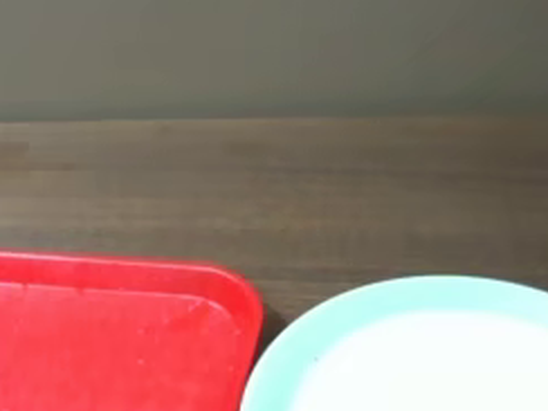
From the viewpoint of this photo, the point at [387, 207] is 50.2 centimetres away.
The real-world distance between the point at [405, 126] and the point at [216, 30] is approximately 18.0 centimetres.
Between the point at [499, 391] and the point at [39, 3], the more distant from the lens is the point at [39, 3].
Judging by eye, the point at [167, 364] is 37.4 centimetres from the camera.
Of the point at [405, 126] and the point at [466, 322], the one in front from the camera's view is the point at [466, 322].
The straight-line distance between the point at [167, 364] and the point at [466, 322] is 14.9 centimetres.
The vector from the point at [39, 3] to the point at [387, 207] has a length of 34.9 centimetres.
